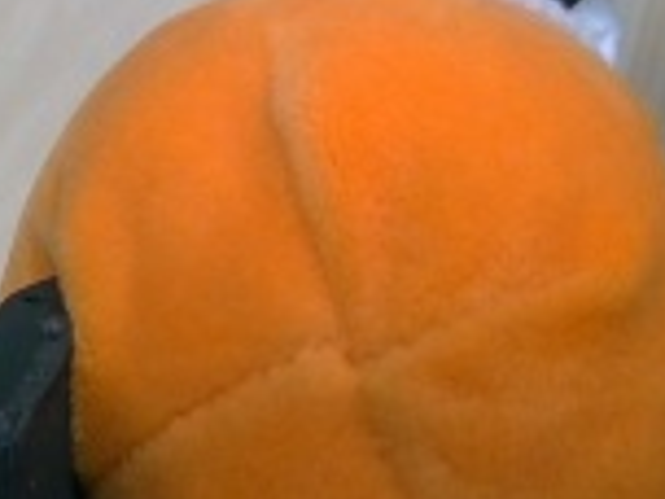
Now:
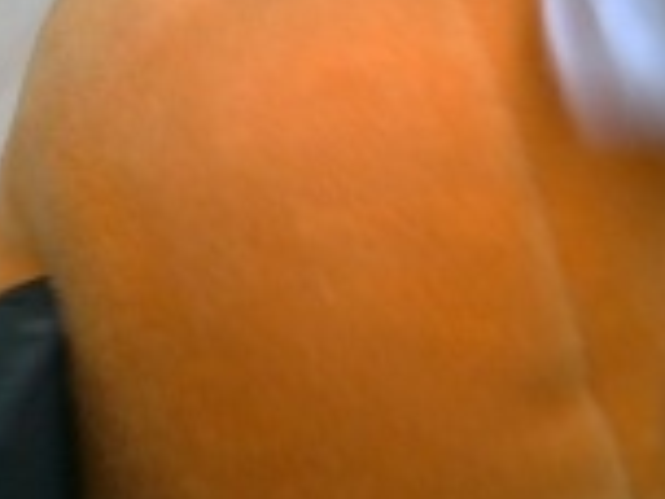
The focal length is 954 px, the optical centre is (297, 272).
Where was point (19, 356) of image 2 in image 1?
on the gripper
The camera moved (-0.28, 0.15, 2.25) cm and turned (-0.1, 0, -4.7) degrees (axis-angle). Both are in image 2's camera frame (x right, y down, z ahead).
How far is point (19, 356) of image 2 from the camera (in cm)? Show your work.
In image 1: it moves with the camera, so can't triangulate
Estimated depth ≈ 7.8 cm
